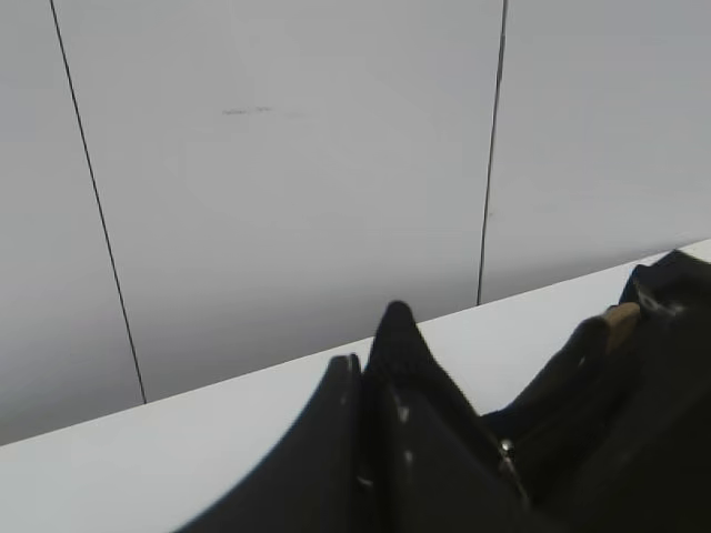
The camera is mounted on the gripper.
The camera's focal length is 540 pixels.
<question>Depth check: is the spot at pixel (127, 36) in front of the spot at pixel (34, 312) from the camera's point of view?</question>
<answer>yes</answer>
<question>What's the range from the camera to the spot at pixel (7, 411)? Use a full sentence.</question>
<answer>The depth of the spot at pixel (7, 411) is 49.4 cm.</answer>
<question>How do the plain pale grey panelled wall at (290, 167) and the spot at pixel (314, 351) compare, which is closer to the camera? Use a full sentence.</question>
<answer>Between the plain pale grey panelled wall at (290, 167) and the spot at pixel (314, 351), the one more in the foreground is the plain pale grey panelled wall at (290, 167).</answer>
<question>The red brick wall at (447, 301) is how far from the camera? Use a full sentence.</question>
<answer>No red brick wall in view, so I can't say.</answer>
